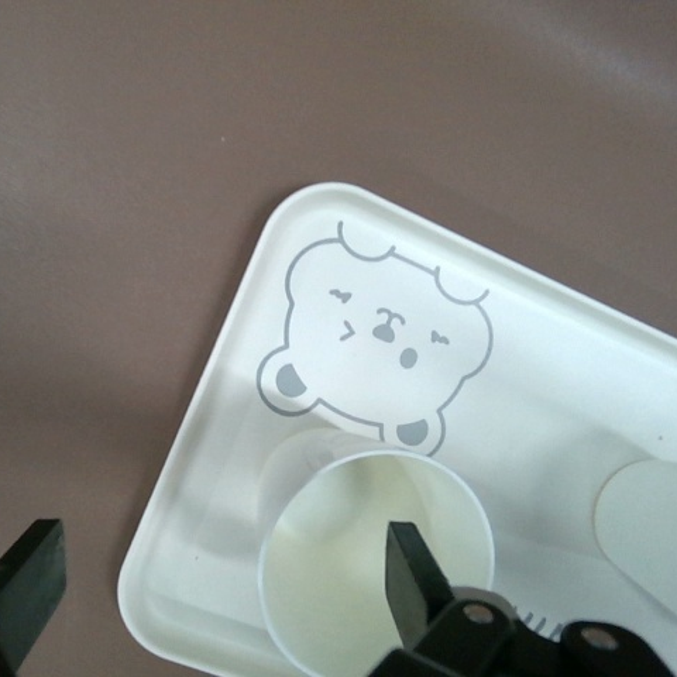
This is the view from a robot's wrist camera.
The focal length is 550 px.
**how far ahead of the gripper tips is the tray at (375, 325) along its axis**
9.0 centimeters

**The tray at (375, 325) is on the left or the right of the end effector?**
right

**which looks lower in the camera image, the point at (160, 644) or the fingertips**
the point at (160, 644)

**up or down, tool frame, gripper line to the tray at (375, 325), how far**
6.3 centimeters up

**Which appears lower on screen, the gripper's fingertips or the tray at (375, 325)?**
the gripper's fingertips

